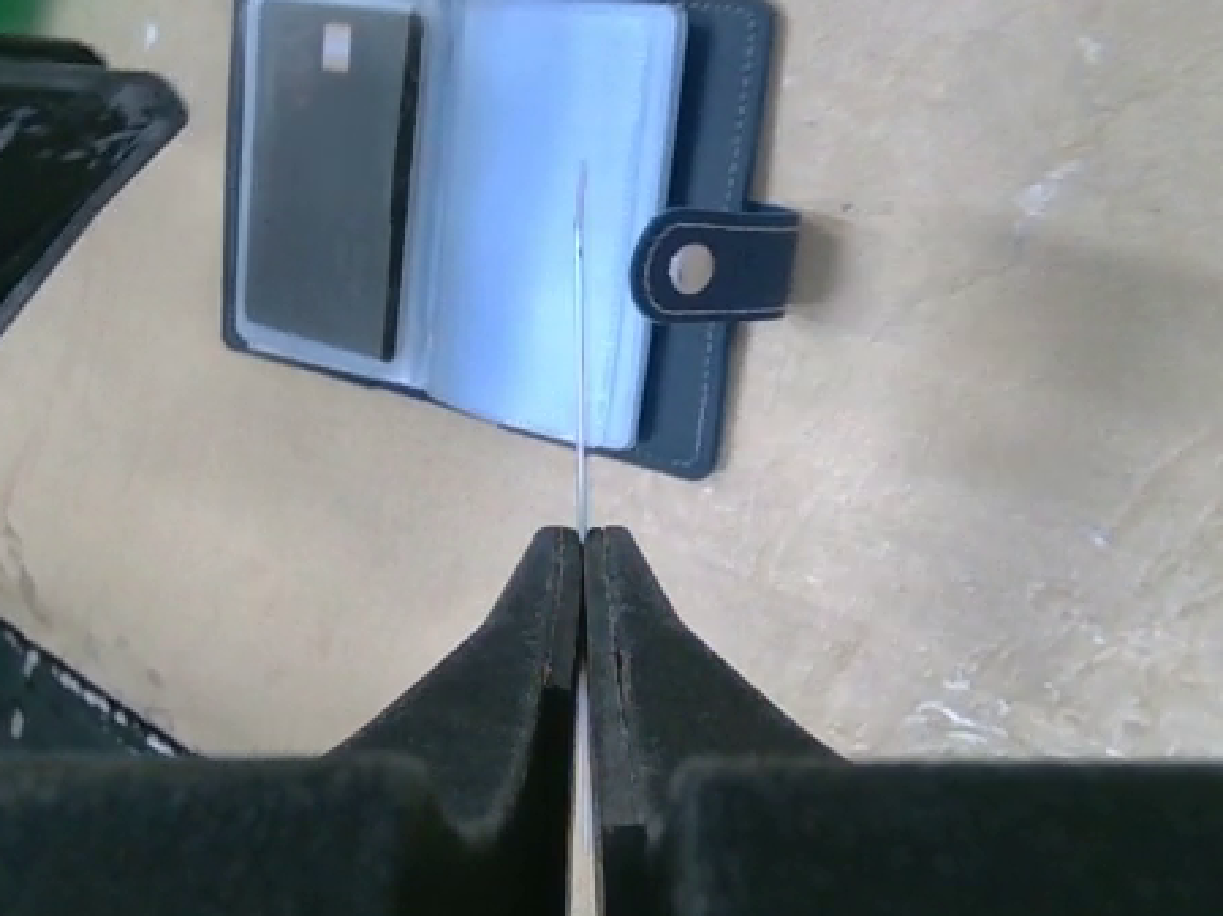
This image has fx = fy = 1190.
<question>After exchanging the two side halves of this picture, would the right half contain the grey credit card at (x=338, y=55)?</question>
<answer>Yes.</answer>
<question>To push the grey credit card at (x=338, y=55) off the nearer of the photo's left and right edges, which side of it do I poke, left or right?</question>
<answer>Right.</answer>
